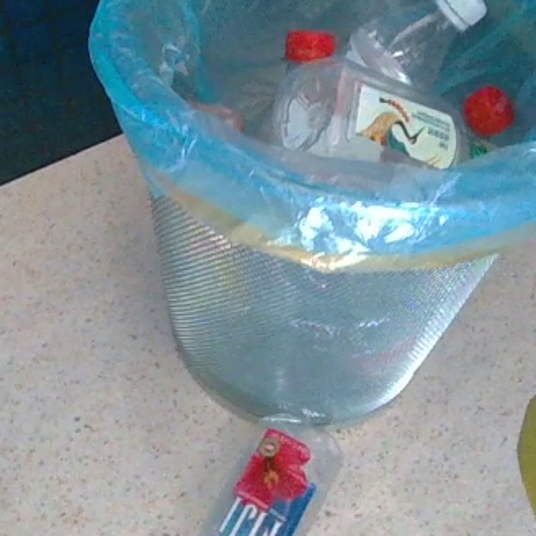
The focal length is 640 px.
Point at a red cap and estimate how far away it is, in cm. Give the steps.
Position in the image: (487, 105)
Edges: (478, 90), (499, 133)
Size in the image = √((499 - 478)² + (133 - 90)²) = 48 px
Real size ≈ 3.0 cm
Depth = focal length × real size / size in the image = 640 × 3.0 / 48 = 40.0 cm
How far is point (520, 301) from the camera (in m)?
0.563
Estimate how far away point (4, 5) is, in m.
0.512
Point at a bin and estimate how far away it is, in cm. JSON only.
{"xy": [327, 263], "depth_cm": 26.4}
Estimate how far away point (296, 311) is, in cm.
34.2
